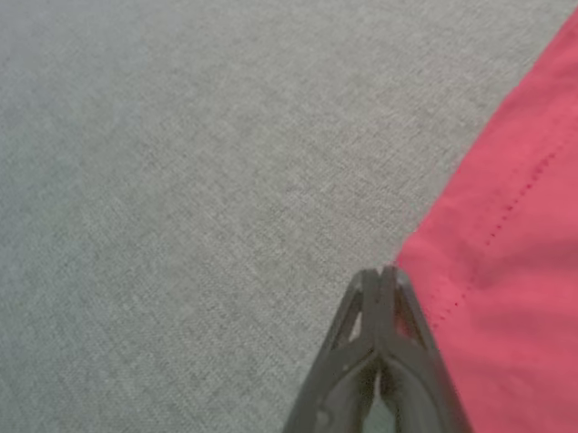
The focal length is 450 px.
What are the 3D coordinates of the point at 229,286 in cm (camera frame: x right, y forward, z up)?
(-1.8, 14.1, -2.1)

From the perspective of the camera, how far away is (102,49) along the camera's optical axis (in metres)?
0.254

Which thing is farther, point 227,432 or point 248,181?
point 248,181

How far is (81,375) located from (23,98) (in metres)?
0.164

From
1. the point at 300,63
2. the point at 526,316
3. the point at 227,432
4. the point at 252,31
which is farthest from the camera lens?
the point at 252,31

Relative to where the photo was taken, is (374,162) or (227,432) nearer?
(227,432)

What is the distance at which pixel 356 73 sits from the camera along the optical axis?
0.181m

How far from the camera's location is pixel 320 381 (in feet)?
0.231

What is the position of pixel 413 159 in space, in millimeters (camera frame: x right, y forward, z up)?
(41, 145, 19)

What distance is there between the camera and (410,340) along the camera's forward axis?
74mm

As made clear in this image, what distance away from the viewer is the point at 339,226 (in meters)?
0.139

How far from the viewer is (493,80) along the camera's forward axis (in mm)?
156

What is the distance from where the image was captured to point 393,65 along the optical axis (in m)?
0.177

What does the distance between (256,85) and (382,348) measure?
14.5 centimetres

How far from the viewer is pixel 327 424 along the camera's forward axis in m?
0.063

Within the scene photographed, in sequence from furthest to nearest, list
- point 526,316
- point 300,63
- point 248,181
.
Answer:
1. point 300,63
2. point 248,181
3. point 526,316

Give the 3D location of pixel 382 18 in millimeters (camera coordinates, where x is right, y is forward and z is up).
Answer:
(42, 200, 88)

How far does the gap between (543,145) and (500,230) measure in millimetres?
21

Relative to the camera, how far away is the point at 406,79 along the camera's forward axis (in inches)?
6.68

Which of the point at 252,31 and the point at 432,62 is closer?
the point at 432,62

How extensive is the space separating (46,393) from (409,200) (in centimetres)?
12.5

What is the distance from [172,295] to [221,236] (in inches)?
0.93

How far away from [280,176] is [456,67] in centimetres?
8.0
